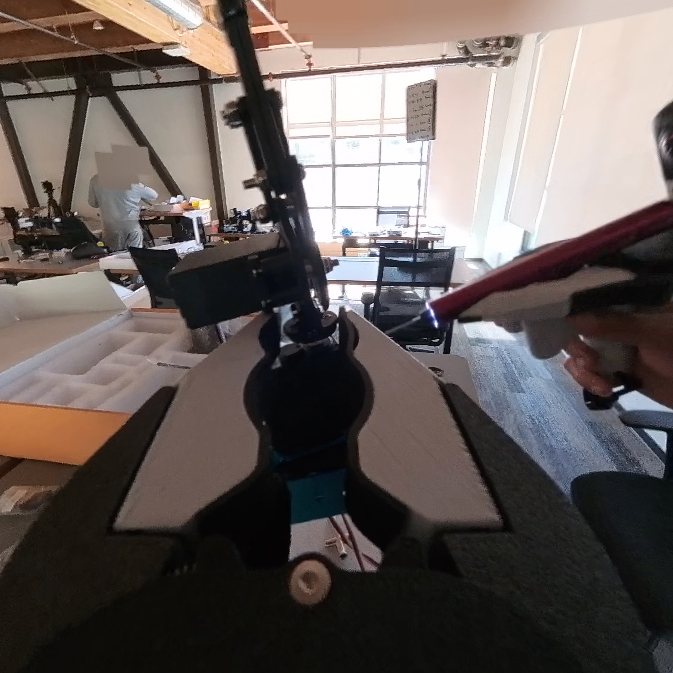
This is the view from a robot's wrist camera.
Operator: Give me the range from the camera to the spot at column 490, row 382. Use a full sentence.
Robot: The distance between the lens and the spot at column 490, row 382 is 106.8 in.
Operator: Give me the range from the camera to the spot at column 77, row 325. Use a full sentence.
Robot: The distance between the lens and the spot at column 77, row 325 is 25.6 in.
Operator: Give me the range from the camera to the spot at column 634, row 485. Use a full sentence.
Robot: The distance between the lens and the spot at column 634, row 485 is 48.9 in.
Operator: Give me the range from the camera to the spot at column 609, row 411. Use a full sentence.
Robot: The distance between the lens and the spot at column 609, row 411 is 95.4 in.
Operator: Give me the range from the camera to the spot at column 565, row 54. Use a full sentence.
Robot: The distance between the lens and the spot at column 565, row 54 is 145.3 in.
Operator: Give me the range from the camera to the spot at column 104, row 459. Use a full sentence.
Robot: The distance between the lens and the spot at column 104, row 459 is 2.8 in.
